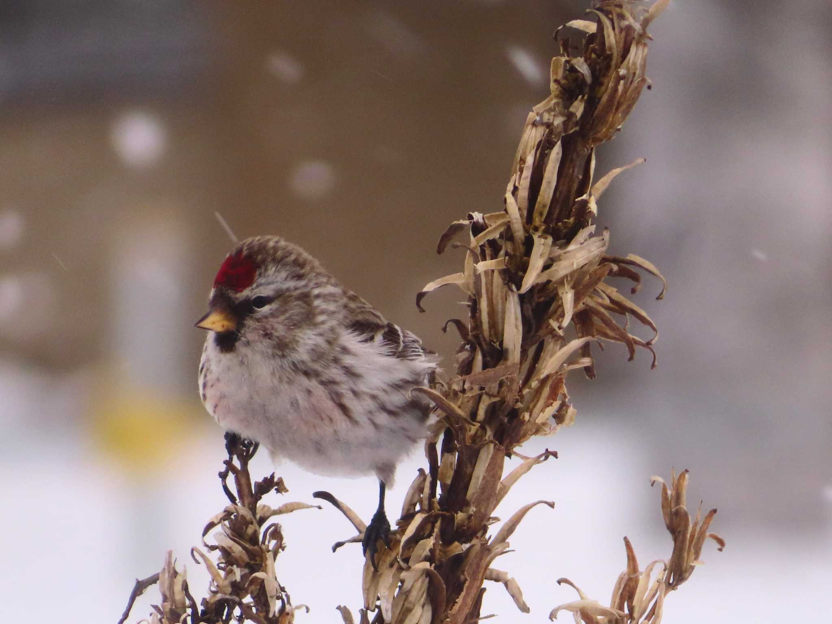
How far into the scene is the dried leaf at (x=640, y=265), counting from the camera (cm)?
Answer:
25.8
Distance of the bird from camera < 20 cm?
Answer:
No.
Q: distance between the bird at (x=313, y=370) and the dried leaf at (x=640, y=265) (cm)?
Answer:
12.5
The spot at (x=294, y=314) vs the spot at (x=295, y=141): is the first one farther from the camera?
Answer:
No.
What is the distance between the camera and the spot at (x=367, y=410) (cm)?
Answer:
34.2
